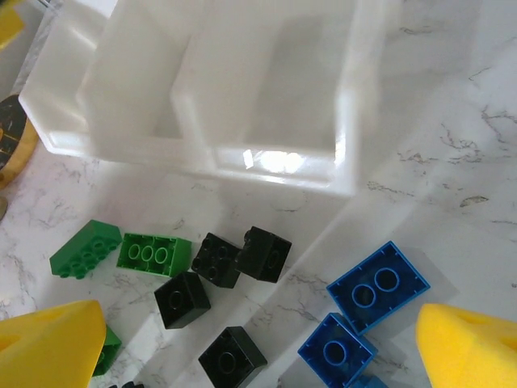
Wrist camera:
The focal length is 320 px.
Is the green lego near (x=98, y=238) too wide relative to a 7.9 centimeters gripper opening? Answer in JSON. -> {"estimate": false}
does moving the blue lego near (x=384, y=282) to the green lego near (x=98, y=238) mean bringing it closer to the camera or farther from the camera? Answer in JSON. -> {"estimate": "farther"}
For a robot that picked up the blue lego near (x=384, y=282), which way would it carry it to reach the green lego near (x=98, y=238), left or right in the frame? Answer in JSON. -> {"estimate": "left"}
